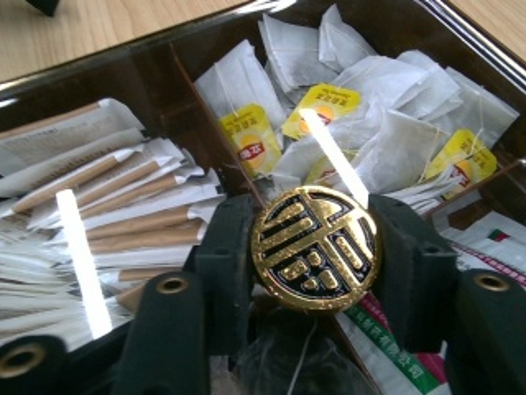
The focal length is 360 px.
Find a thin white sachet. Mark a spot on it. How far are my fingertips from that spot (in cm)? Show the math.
Where the fingertips would meet: pixel (307, 218), depth ≈ 11.2 cm
Thin white sachet: pixel (12, 150), depth ≈ 14.7 cm
Ahead = object depth − fingertip depth = 14.7 − 11.2 = 3.5 cm
Right of the fingertips ≈ -11.9 cm
Down from the fingertips ≈ -2.6 cm
Straight-line distance = √(ahead² + right² + down²) = √(3.5² + (-11.9)² + (-2.6)²) = 12.7 cm
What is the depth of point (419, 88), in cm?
15.7
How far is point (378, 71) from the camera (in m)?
0.162
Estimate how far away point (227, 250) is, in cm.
7.2
